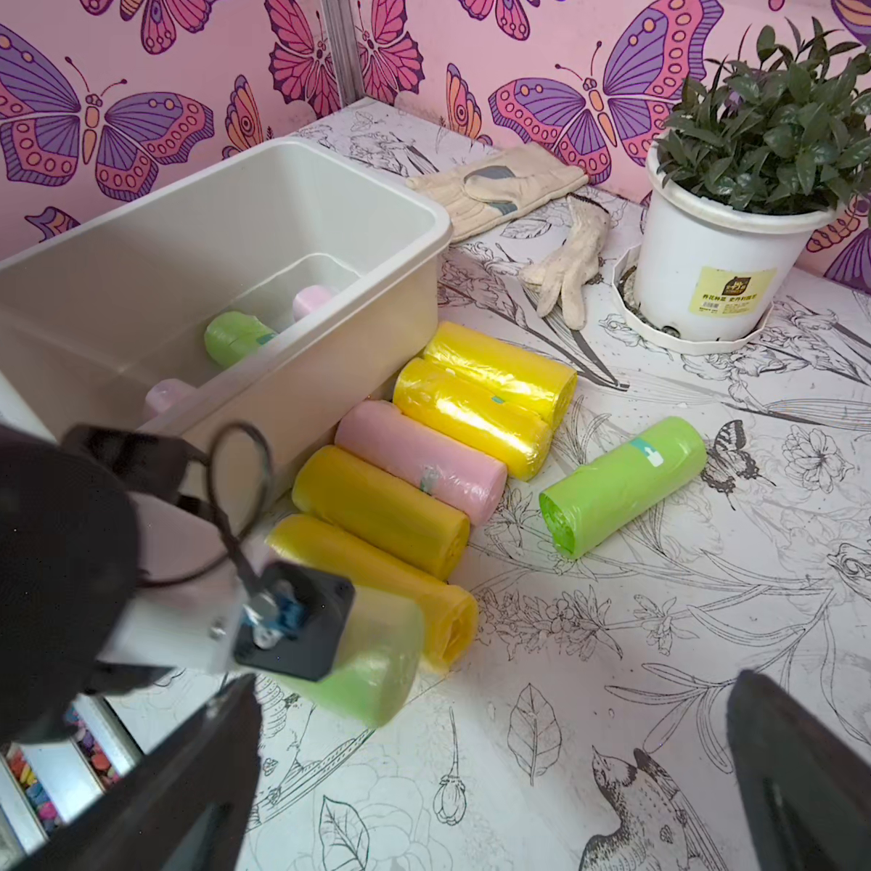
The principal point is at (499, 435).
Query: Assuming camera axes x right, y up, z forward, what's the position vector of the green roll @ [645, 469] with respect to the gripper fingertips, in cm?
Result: (11.0, 2.2, 26.6)
